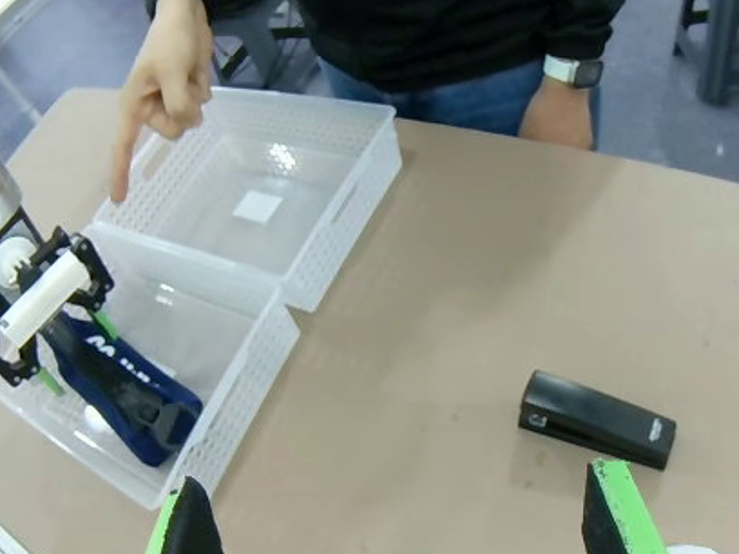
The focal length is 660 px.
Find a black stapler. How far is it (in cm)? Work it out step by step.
Location: (562, 408)
Endpoints: (524, 397), (671, 446)
Size in pixels = √((671 - 524)² + (446 - 397)²) = 155 px
Actual size ≈ 11.0 cm
Depth = focal length · actual size / size in pixels = 660 · 11.0 / 155 = 46.8 cm
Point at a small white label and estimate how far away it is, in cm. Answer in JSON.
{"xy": [256, 207], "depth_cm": 68.1}
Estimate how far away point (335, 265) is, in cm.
61.0
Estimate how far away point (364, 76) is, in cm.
76.4
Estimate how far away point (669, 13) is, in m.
2.044
